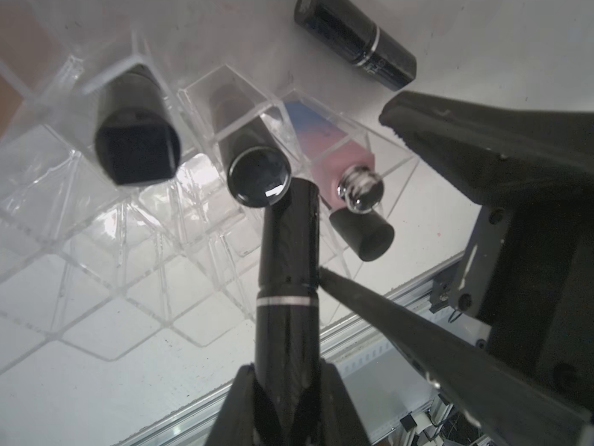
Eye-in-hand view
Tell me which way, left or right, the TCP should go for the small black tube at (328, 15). Right.
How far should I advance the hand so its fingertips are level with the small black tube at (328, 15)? 99 mm.
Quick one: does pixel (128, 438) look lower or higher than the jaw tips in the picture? Lower.
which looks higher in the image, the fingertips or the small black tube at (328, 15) The small black tube at (328, 15).
